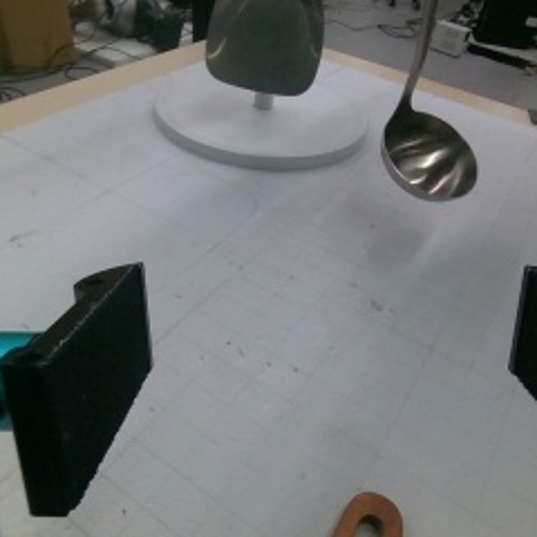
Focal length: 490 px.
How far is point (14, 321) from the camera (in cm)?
26.2
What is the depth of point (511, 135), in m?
0.526
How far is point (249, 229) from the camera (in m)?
0.346
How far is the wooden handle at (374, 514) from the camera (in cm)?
21.0
